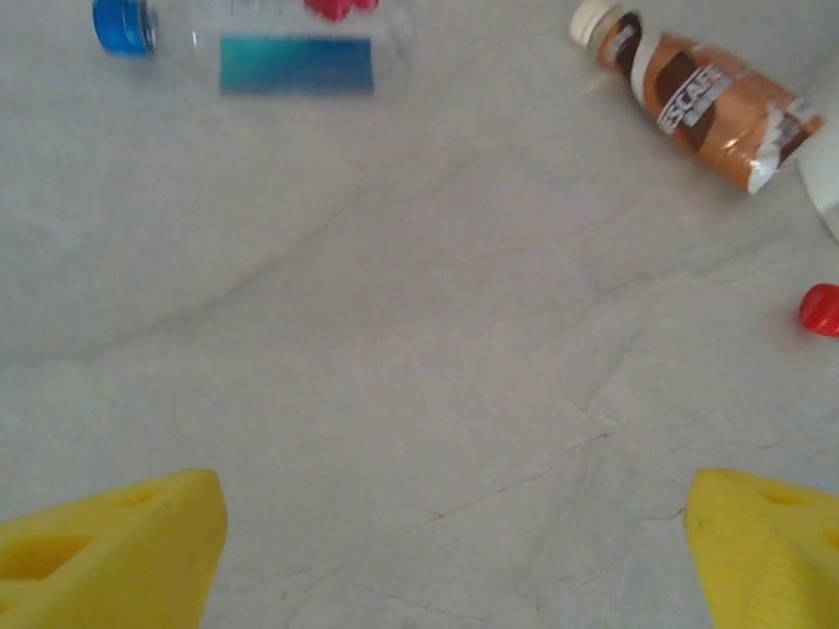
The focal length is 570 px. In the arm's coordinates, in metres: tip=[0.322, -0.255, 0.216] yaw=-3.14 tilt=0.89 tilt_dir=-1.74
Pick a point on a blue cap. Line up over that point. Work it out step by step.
Blue cap: at (119, 12)
Going straight down, the gripper lands at: (371, 522)
Error right in the image ≈ -0.144 m
Error up in the image ≈ 0.238 m
Image right, in the arm's axes = (cos(yaw), sin(yaw)) = (cos(-3.14), sin(-3.14)) = (-1.000, -0.002)
Image up, in the arm's axes = (-sin(yaw), cos(yaw)) = (0.002, -1.000)
Move = error right × image right + error up × image up = -0.144 × (-1.000, -0.002) + 0.238 × (0.002, -1.000) = (0.144, -0.238) m
Target = tip + move = (0.322, -0.255) + (0.144, -0.238) = (0.466, -0.493) m
Length of the move = √(0.144² + (-0.238)²) = 0.278 m
Already lined up (within 0.02 m)? 0.278 ≥ 0.02, so no
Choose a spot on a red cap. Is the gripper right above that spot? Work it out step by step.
Red cap: at (829, 306)
Going straight down, the gripper lands at: (371, 522)
Error right in the image ≈ 0.248 m
Error up in the image ≈ 0.110 m
Image right, in the arm's axes = (cos(yaw), sin(yaw)) = (cos(-3.14), sin(-3.14)) = (-1.000, -0.002)
Image up, in the arm's axes = (-sin(yaw), cos(yaw)) = (0.002, -1.000)
Move = error right × image right + error up × image up = 0.248 × (-1.000, -0.002) + 0.110 × (0.002, -1.000) = (-0.248, -0.110) m
Target = tip + move = (0.322, -0.255) + (-0.248, -0.110) = (0.074, -0.365) m
Length of the move = √((-0.248)² + (-0.110)²) = 0.271 m
Lined up (within 0.02 m)? 0.271 ≥ 0.02, so no
